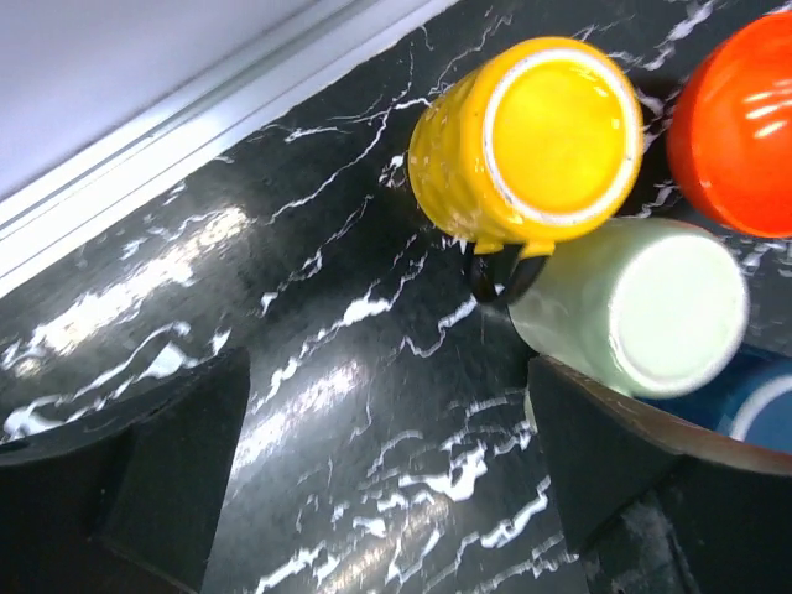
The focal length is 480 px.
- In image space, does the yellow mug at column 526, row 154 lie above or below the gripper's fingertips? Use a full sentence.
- The yellow mug at column 526, row 154 appears above the gripper's fingertips in the photo.
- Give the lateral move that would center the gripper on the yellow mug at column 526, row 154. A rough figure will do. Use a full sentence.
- Measured sideways from the fingers, the position of the yellow mug at column 526, row 154 is 5 cm right.
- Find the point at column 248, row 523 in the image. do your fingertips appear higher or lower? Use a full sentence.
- In the image, the fingertips appear higher than the point at column 248, row 523.
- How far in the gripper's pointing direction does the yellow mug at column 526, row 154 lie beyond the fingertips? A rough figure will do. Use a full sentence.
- Along the gripper's pointing direction, the yellow mug at column 526, row 154 lies ahead of the fingertips by 9 cm.
